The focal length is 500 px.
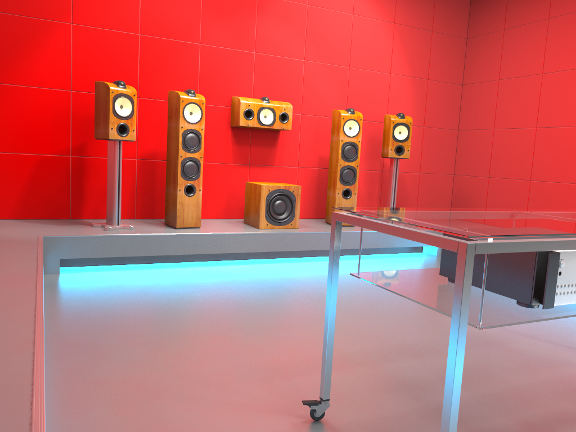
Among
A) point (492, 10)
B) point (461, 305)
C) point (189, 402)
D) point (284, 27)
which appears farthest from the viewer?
point (492, 10)

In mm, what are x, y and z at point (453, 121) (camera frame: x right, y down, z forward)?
(1841, -1057, 5562)

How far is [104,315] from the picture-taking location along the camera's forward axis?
8.18ft

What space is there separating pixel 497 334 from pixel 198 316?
1.53 metres

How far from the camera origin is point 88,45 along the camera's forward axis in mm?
3854

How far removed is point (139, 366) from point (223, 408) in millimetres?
460

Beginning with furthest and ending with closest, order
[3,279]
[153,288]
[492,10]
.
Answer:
[492,10] > [153,288] > [3,279]

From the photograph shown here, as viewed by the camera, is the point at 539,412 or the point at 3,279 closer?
the point at 539,412

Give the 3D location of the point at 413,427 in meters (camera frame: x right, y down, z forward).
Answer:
(0.40, 0.68, 1.59)

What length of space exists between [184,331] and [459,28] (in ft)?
15.3

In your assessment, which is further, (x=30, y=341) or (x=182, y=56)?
(x=182, y=56)

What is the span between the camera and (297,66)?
465cm

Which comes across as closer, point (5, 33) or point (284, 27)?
point (5, 33)

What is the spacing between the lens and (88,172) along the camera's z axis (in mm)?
3972

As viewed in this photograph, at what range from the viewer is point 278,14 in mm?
4502

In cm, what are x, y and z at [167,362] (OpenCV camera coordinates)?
(-48, 58, 198)

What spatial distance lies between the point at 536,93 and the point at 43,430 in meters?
4.95

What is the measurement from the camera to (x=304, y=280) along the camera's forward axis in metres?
3.45

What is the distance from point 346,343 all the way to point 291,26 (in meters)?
3.26

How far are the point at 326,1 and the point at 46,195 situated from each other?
302cm

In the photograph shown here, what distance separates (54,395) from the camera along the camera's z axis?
5.46ft

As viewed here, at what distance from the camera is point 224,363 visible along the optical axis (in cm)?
200

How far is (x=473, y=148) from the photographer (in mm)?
5419
